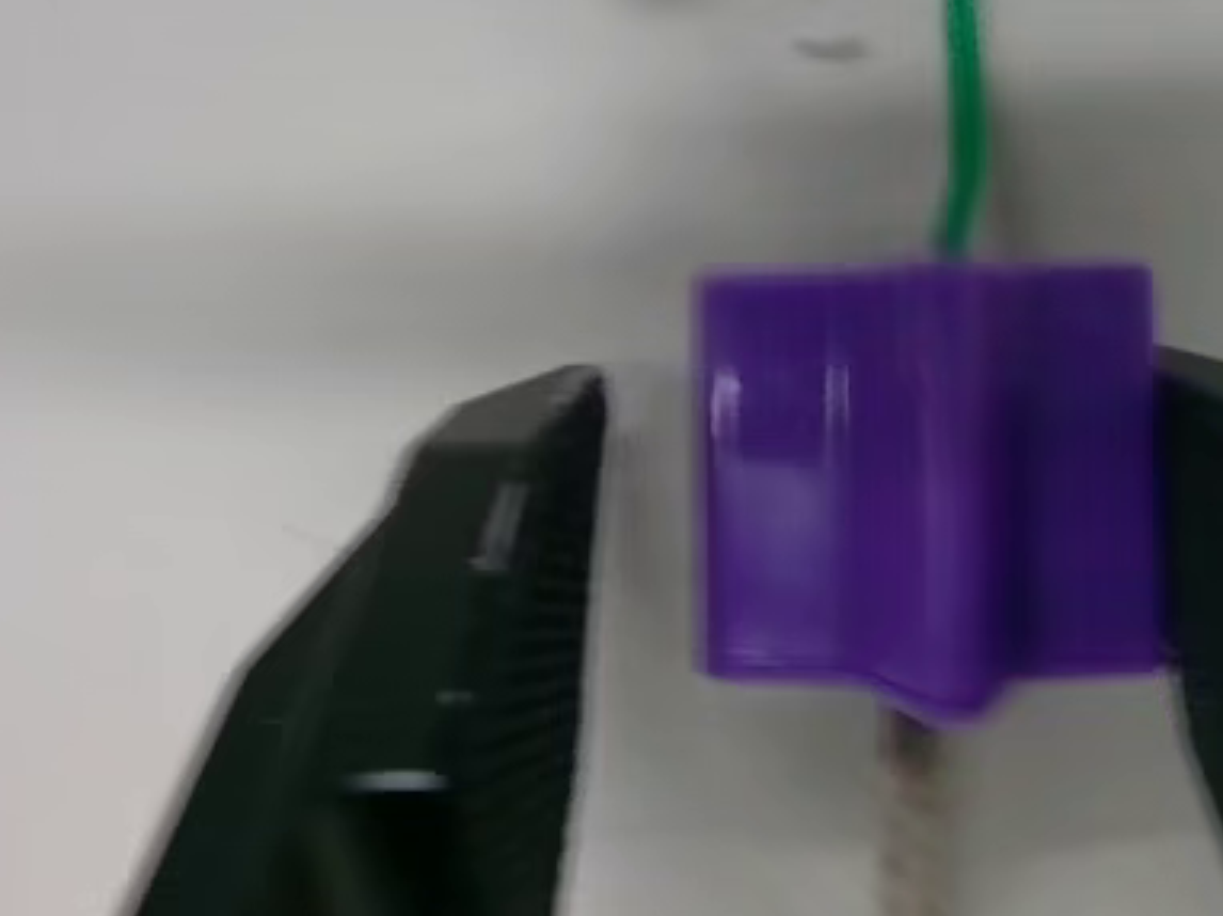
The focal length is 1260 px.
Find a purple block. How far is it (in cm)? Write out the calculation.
Pixel: (923, 433)
Opposite edges: (927, 267), (932, 718)
Size in the image = √((932 − 927)² + (718 − 267)²) = 451 px
Actual size ≈ 3.1 cm
Distance = focal length × actual size / size in the image = 1260 × 3.1 / 451 = 8.7 cm
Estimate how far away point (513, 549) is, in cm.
7.6
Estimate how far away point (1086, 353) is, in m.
0.090
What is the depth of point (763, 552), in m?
0.090
